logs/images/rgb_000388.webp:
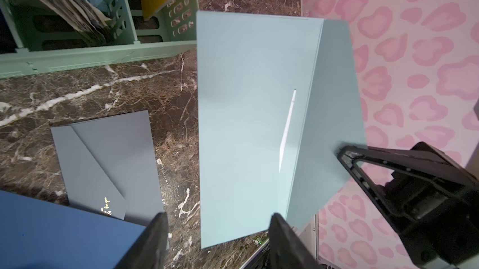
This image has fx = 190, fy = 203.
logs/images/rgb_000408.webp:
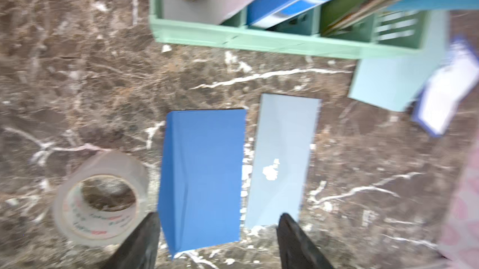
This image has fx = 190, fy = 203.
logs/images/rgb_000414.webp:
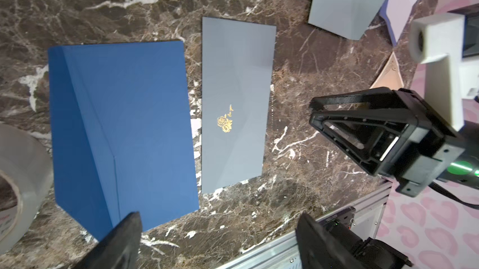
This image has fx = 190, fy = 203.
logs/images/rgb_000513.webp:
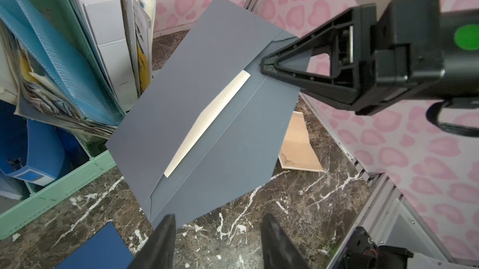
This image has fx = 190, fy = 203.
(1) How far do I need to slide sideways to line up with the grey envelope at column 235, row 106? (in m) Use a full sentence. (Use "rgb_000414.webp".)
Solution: The left/right displacement of the grey envelope at column 235, row 106 relative to the tool tip is 0.023 m to the right.
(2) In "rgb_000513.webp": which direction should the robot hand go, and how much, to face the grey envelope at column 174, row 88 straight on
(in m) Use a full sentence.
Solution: The end effector points straight at the grey envelope at column 174, row 88 after shifting 0.048 m to the left and 0.021 m up.
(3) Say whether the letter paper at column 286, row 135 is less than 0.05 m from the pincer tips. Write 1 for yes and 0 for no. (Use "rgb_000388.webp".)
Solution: 0
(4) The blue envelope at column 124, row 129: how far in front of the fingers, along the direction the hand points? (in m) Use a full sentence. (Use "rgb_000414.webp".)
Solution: The gripper's remaining advance to be level with the blue envelope at column 124, row 129 is 0.116 m.
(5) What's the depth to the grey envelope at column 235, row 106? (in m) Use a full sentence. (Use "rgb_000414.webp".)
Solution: The range from the camera to the grey envelope at column 235, row 106 is 0.262 m.
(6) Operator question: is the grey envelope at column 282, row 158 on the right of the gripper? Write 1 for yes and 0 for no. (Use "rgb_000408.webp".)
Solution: 1
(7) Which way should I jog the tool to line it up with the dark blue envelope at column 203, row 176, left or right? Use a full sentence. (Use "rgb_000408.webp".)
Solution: Horizontally, the dark blue envelope at column 203, row 176 is offset from the gripper to the left.
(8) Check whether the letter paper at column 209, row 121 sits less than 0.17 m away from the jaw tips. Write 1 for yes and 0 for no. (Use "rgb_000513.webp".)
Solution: 1
